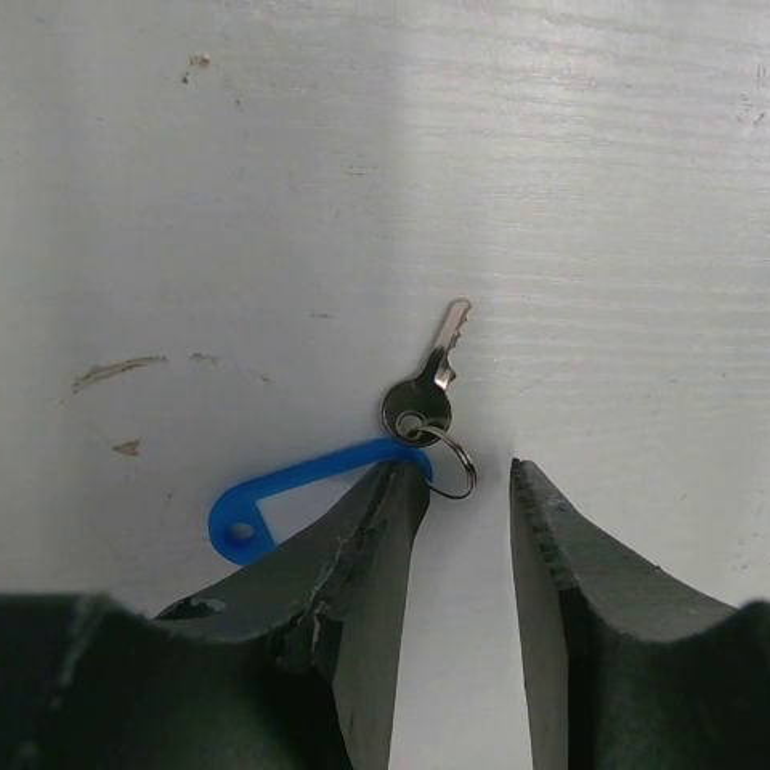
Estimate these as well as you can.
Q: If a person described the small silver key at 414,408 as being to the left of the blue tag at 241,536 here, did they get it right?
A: no
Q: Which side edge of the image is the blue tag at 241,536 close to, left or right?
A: left
